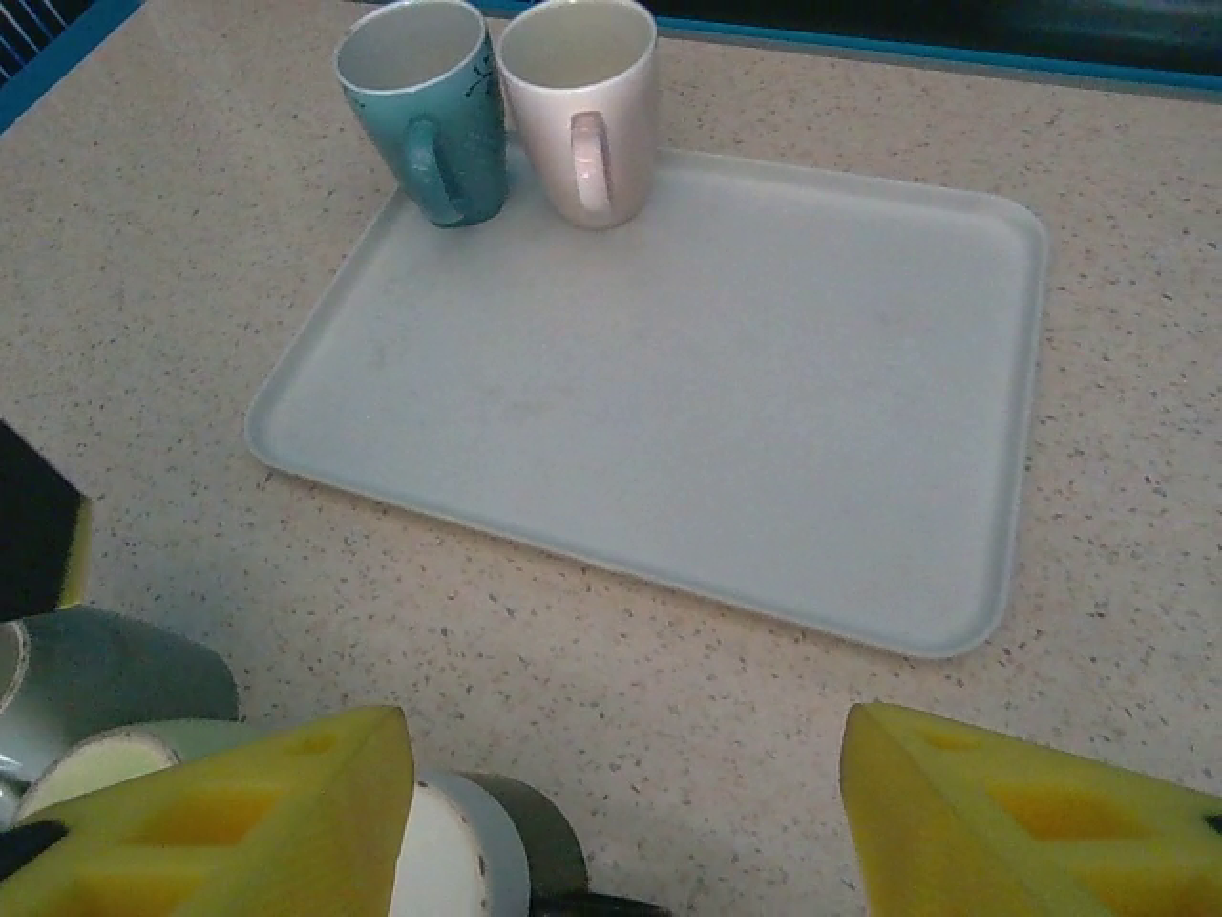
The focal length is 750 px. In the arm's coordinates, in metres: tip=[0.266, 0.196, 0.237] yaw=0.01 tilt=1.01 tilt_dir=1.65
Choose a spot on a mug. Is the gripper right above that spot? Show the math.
Mug: at (575, 58)
Going straight down, the gripper lands at: (687, 859)
Offset right in the picture: about -0.037 m
Offset up in the picture: about 0.373 m
Picture right, in the arm's axes = (cos(yaw), sin(yaw)) = (cos(0.01), sin(0.01)) = (1.000, 0.010)
Picture up, in the arm's axes = (-sin(yaw), cos(yaw)) = (-0.010, 1.000)
Move = offset right * picture right + offset up * picture up = -0.037 * (1.000, 0.010) + 0.373 * (-0.010, 1.000) = (-0.041, 0.373) m
New position = tip + move = (0.266, 0.196) + (-0.041, 0.373) = (0.225, 0.569) m
Distance to move = sqrt((-0.041)^2 + 0.373^2) = 0.375 m
Lined up (within 0.02 m)? 0.375 >= 0.02, so no
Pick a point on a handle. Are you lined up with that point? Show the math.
Handle: at (587, 128)
Going straight down, the gripper lands at: (687, 859)
Offset right in the picture: about -0.029 m
Offset up in the picture: about 0.302 m
Picture right, in the arm's axes = (cos(yaw), sin(yaw)) = (cos(0.01), sin(0.01)) = (1.000, 0.010)
Picture up, in the arm's axes = (-sin(yaw), cos(yaw)) = (-0.010, 1.000)
Move = offset right * picture right + offset up * picture up = -0.029 * (1.000, 0.010) + 0.302 * (-0.010, 1.000) = (-0.032, 0.302) m
New position = tip + move = (0.266, 0.196) + (-0.032, 0.302) = (0.234, 0.498) m
Distance to move = sqrt((-0.032)^2 + 0.302^2) = 0.304 m
Lined up (within 0.02 m)? 0.304 >= 0.02, so no
